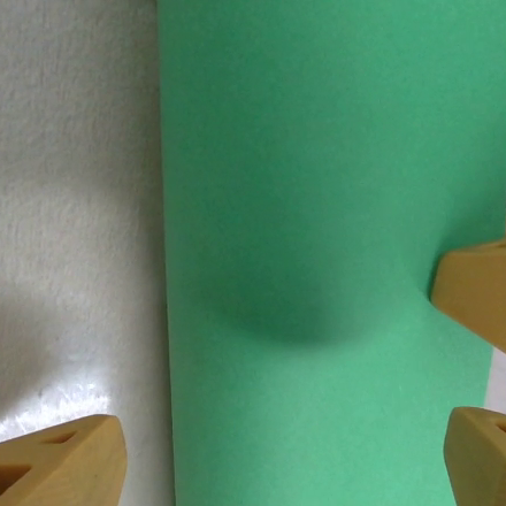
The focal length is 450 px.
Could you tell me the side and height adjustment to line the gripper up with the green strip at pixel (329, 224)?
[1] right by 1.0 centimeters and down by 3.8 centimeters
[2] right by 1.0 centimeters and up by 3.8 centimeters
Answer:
[2] right by 1.0 centimeters and up by 3.8 centimeters
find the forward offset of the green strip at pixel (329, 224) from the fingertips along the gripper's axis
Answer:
1.9 centimeters
